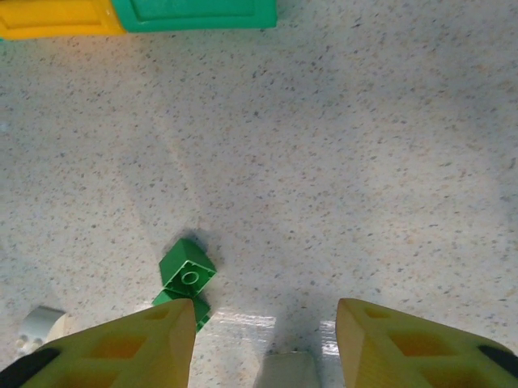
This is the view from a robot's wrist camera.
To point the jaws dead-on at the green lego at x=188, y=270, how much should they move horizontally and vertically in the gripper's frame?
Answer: 2.3 inches to the left; 3.5 inches down
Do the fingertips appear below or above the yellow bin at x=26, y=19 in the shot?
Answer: below
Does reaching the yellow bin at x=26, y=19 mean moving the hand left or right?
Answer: left
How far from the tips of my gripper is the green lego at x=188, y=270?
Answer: 6.6 inches
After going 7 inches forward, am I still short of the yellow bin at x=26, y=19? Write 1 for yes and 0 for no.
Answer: 1
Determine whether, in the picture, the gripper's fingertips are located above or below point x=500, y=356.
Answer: above
